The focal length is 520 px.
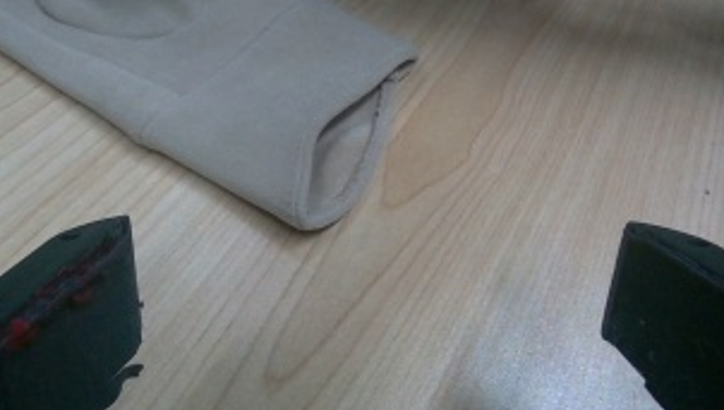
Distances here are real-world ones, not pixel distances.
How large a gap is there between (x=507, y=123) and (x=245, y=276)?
0.330ft

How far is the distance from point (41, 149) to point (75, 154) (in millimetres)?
10

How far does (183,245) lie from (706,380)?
0.365 ft

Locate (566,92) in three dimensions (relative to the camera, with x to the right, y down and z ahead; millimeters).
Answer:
(72, -39, 190)

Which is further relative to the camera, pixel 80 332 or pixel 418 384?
pixel 418 384

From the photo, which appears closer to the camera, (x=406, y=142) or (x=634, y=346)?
(x=634, y=346)

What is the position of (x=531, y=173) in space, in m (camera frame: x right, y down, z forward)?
(0.051, -0.009, 0.163)

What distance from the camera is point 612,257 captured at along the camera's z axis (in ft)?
0.481

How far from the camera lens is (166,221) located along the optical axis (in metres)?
0.136

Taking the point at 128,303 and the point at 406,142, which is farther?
the point at 406,142

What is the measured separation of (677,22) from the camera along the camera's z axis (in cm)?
22.8

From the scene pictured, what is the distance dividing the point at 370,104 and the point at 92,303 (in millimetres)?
122

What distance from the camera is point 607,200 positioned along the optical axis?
0.160 metres

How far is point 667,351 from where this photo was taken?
81 millimetres

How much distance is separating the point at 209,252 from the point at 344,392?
1.94 inches

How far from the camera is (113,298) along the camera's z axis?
0.246ft

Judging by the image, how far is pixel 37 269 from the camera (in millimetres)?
66

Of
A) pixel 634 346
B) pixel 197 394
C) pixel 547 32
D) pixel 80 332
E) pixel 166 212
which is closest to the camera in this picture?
pixel 80 332

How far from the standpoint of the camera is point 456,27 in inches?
8.20

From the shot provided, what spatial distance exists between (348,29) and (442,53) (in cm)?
3.5

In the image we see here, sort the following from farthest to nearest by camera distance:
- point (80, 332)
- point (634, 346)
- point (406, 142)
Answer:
1. point (406, 142)
2. point (634, 346)
3. point (80, 332)

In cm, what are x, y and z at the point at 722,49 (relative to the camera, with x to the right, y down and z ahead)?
(14.2, -6.1, 21.8)

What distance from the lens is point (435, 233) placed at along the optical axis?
0.144 m
